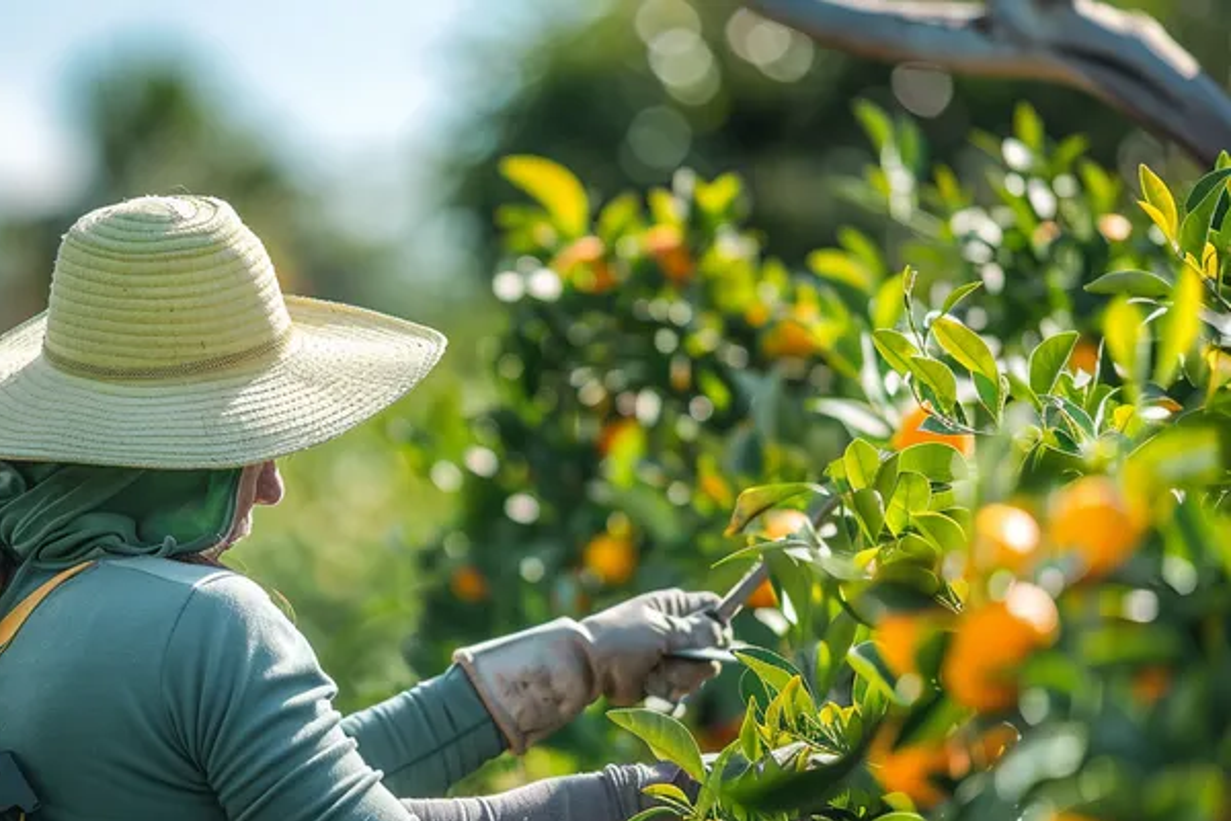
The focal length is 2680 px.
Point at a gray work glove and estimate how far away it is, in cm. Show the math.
Position in the image: (593, 661)
Edges: (479, 696), (723, 624)
Size in pixels = sqrt((723 - 479)^2 + (696 - 624)^2) = 254 px
Physical size: about 19.7 cm
Depth = focal length * physical size / size in pixels = 2680 * 19.7 / 254 = 207.9 cm
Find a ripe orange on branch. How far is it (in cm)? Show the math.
Position in the image: (998, 647)
Edges: (957, 700), (1041, 590)
Size in pixels = sqrt((1041 - 957)^2 + (700 - 590)^2) = 138 px
Physical size: about 6.9 cm
Depth = focal length * physical size / size in pixels = 2680 * 6.9 / 138 = 134.0 cm
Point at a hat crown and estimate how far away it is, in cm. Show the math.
Position in the image: (161, 290)
Edges: (48, 304), (275, 278)
Size in pixels = sqrt((275 - 48)^2 + (304 - 278)^2) = 228 px
Physical size: about 16.0 cm
Depth = focal length * physical size / size in pixels = 2680 * 16.0 / 228 = 188.1 cm
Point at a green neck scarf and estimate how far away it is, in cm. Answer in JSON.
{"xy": [103, 512], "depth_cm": 184.4}
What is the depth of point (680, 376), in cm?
270.8
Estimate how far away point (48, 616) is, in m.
1.79
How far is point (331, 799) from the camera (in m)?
1.71
